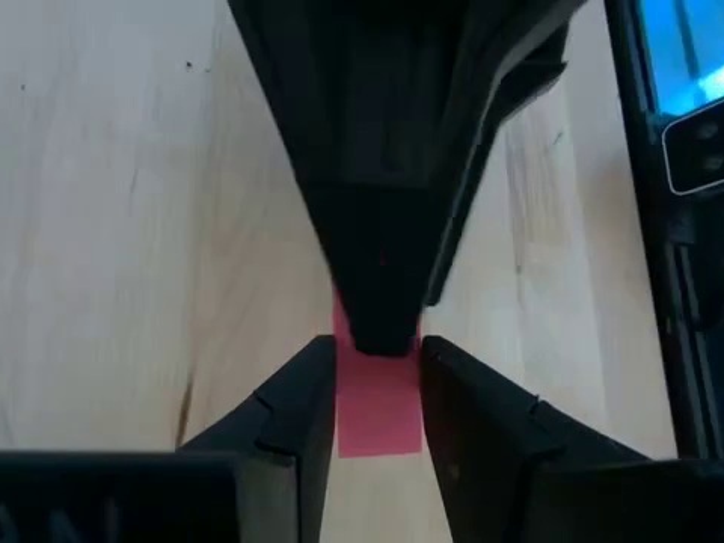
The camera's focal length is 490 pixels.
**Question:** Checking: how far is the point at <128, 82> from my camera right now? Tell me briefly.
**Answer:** 16.6 cm, roughly.

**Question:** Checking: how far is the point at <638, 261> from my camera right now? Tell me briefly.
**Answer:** 26.7 cm, roughly.

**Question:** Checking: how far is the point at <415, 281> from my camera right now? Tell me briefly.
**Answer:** 9.0 cm, roughly.

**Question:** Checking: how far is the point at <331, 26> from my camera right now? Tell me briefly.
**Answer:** 7.3 cm, roughly.

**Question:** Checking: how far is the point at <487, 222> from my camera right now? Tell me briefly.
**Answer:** 22.5 cm, roughly.

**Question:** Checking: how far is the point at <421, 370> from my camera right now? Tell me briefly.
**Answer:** 10.2 cm, roughly.

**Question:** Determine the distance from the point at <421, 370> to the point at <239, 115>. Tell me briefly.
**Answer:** It comes to 12.7 cm.

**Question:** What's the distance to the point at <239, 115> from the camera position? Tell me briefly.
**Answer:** About 18.2 cm from the camera.

